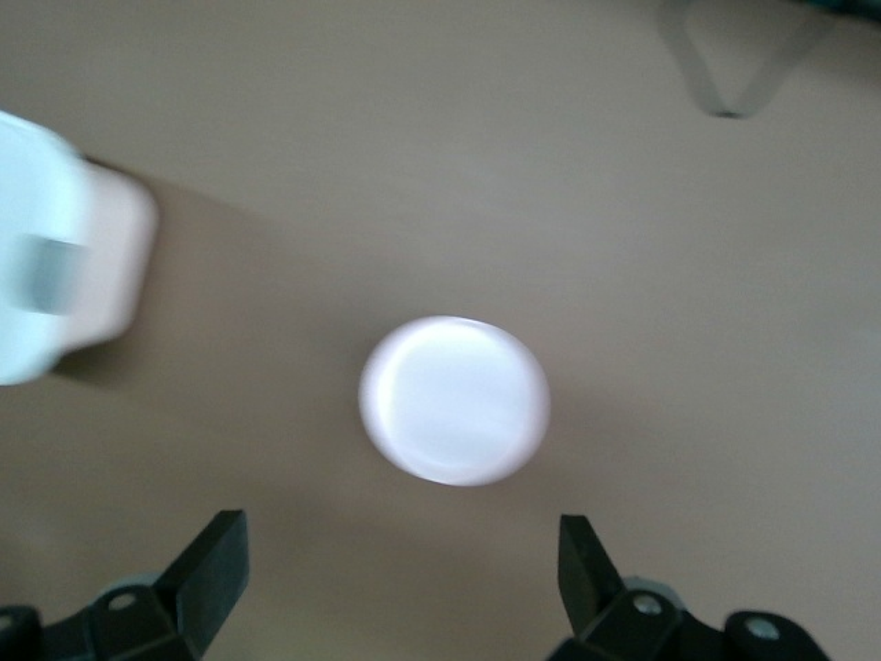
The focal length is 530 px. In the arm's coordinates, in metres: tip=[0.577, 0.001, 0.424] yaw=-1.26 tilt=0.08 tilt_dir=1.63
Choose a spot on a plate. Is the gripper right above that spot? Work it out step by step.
Plate: at (454, 400)
Where the gripper would land: (461, 350)
Gap right in the image: about -0.009 m
Gap up in the image: about -0.056 m
Image right, in the arm's axes = (cos(yaw), sin(yaw)) = (cos(-1.26), sin(-1.26)) = (0.306, -0.952)
Image up, in the arm's axes = (-sin(yaw), cos(yaw)) = (0.952, 0.306)
Move = gap right * image right + gap up * image up = -0.009 * (0.306, -0.952) + (-0.056) * (0.952, 0.306) = (-0.056, -0.009) m
Goal = tip + move = (0.577, 0.001) + (-0.056, -0.009) = (0.521, -0.008) m
Length of the move = sqrt((-0.056)^2 + (-0.009)^2) = 0.057 m
Lined up (within 0.02 m)? 0.057 >= 0.02, so no
